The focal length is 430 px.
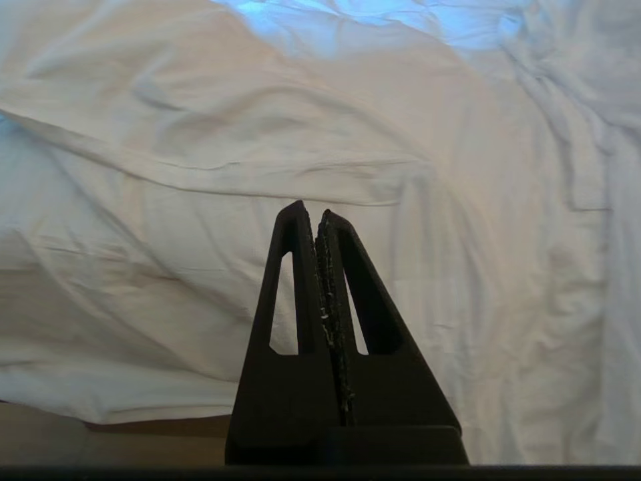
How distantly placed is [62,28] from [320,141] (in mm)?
288

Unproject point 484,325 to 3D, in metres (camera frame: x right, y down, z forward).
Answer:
(0.135, 0.071, 0.368)

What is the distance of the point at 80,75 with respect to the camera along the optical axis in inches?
15.67

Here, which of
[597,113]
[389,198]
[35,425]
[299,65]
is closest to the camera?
[389,198]

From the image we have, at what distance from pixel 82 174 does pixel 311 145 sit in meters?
0.220

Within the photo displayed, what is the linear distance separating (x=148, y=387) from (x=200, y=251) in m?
0.223

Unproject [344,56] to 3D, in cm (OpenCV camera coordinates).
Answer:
(3.1, -23.8, 56.3)

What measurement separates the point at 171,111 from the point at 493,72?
1.325 feet

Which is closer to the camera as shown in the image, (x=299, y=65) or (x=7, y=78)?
(x=7, y=78)

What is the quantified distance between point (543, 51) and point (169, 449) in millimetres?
848

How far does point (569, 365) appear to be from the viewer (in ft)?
1.320

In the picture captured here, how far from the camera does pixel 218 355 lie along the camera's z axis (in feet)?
1.480

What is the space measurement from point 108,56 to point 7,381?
406 mm

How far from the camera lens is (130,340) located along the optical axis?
43.9 centimetres

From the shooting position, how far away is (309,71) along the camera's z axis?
53.2cm

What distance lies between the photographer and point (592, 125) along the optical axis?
0.449 meters

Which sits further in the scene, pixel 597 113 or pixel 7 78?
pixel 597 113

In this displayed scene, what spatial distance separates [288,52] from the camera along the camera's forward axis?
57.5 centimetres

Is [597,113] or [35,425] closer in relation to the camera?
[597,113]

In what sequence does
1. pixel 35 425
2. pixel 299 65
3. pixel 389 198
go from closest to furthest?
1. pixel 389 198
2. pixel 299 65
3. pixel 35 425

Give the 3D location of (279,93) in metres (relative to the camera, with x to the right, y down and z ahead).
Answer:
(-0.039, -0.139, 0.407)

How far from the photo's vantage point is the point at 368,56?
56.4 centimetres

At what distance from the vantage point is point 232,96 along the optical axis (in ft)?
1.321
